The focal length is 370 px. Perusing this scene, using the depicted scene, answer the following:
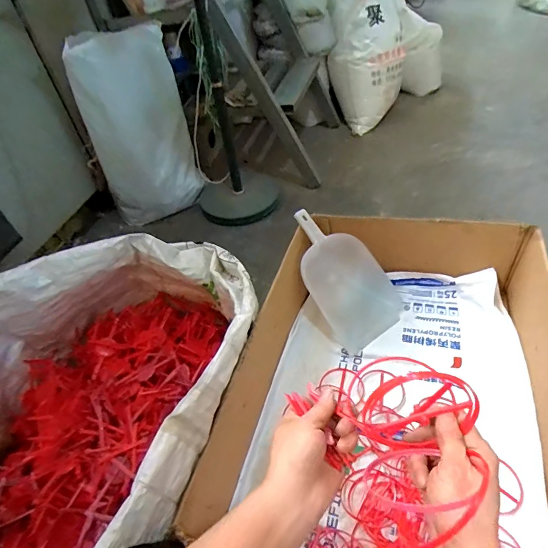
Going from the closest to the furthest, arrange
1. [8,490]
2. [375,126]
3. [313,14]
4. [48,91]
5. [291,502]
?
[291,502]
[8,490]
[48,91]
[313,14]
[375,126]

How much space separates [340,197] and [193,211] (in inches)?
21.28

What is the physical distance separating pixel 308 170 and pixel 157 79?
58.4 centimetres

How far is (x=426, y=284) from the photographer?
33.71 inches

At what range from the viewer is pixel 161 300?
0.859 metres

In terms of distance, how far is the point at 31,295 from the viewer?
25.40 inches

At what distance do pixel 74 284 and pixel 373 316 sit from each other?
0.609 metres

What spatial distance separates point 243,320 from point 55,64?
44.02 inches

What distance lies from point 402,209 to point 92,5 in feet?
3.978

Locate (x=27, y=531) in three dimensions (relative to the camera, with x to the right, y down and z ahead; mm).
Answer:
(-377, 393, 568)

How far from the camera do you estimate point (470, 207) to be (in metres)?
1.315

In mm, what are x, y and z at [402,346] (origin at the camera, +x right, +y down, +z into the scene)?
(269, 152, 775)

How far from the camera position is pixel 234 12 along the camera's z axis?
147.3 centimetres

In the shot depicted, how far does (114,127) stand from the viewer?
1.164m

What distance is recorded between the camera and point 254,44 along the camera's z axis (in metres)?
1.583

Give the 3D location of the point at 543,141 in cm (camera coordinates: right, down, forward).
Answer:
(105.6, -52.0, 145.5)

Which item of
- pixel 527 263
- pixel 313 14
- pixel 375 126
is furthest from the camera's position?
pixel 375 126

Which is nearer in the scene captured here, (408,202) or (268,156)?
(408,202)

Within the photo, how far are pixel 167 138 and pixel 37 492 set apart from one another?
103.3 centimetres

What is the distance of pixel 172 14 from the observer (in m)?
1.146

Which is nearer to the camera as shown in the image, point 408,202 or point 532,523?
point 532,523

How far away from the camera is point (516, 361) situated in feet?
2.289

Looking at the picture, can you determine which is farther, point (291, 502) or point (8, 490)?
point (8, 490)
